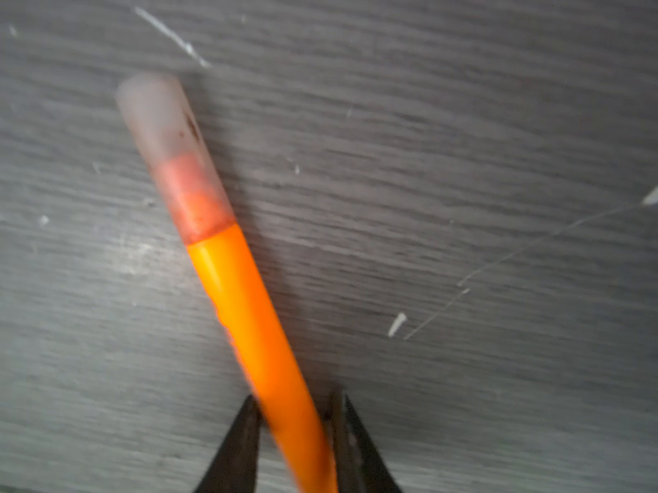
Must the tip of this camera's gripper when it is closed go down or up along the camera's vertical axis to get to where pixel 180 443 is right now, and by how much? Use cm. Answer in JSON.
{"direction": "down", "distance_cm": 1.7}

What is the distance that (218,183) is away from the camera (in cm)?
6.8

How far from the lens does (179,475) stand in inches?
3.91

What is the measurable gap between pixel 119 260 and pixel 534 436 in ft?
0.489

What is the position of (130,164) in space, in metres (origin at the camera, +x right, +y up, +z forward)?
(-0.055, 0.021, 0.071)

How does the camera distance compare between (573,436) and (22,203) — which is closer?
(22,203)

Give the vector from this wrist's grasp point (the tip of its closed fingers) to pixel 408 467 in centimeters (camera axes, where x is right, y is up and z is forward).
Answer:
(4.0, -2.5, 1.2)

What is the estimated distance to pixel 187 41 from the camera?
6.5 cm

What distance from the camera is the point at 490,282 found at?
88mm

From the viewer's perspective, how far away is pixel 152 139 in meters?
0.060

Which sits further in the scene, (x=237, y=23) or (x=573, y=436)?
(x=573, y=436)

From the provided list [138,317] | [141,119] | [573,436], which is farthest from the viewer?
[573,436]

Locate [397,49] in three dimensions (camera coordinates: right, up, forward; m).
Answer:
(0.016, 0.045, 0.070)

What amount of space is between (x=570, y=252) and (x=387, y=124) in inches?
2.51

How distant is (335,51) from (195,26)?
3.5 centimetres

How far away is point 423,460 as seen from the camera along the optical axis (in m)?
0.105

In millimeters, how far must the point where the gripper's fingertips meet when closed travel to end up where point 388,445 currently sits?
37

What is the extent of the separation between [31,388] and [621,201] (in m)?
0.193

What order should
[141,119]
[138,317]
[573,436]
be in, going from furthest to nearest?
[573,436] > [138,317] > [141,119]

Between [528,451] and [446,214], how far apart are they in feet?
0.290

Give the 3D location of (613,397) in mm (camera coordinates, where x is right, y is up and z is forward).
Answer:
(93, -47, 102)

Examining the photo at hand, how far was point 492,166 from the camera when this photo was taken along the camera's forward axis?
0.080m

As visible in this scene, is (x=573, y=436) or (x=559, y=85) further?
(x=573, y=436)

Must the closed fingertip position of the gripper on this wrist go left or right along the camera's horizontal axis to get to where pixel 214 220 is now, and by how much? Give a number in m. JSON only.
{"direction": "left", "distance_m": 0.017}

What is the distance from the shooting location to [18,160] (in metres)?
0.068

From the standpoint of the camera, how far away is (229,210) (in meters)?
0.070
